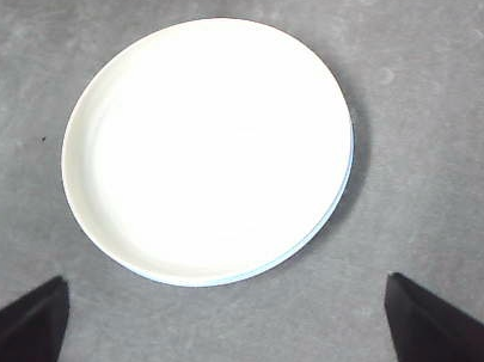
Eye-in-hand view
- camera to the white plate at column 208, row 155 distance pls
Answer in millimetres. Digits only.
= 400
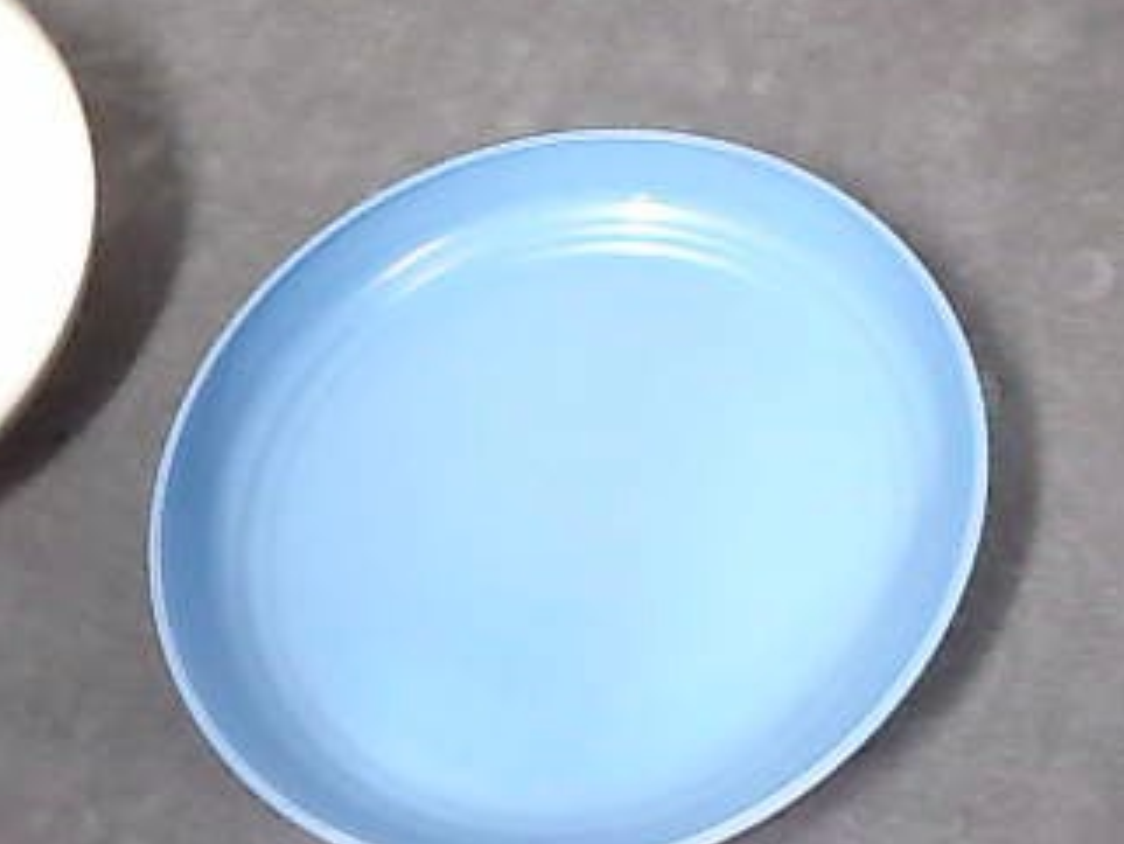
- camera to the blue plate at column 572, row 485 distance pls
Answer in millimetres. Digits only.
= 391
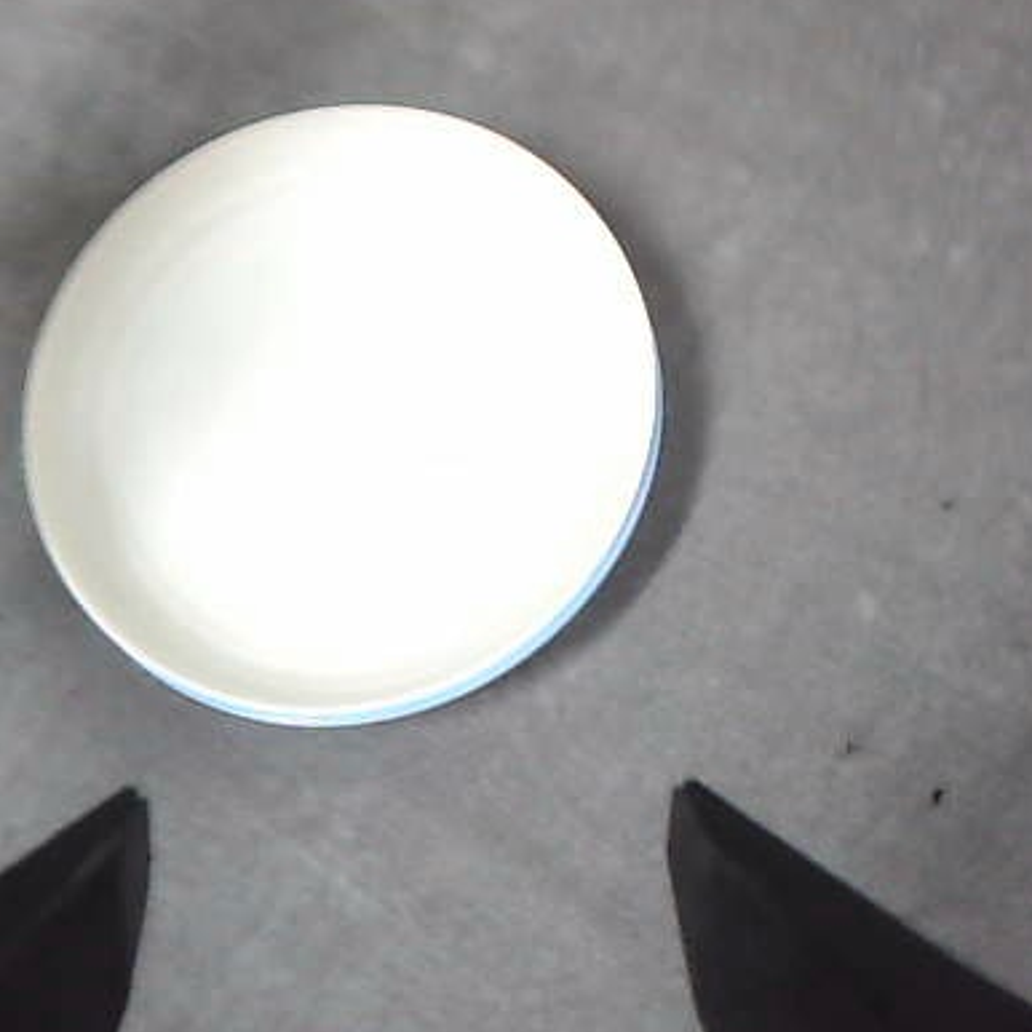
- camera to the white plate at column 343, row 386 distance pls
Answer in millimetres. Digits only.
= 409
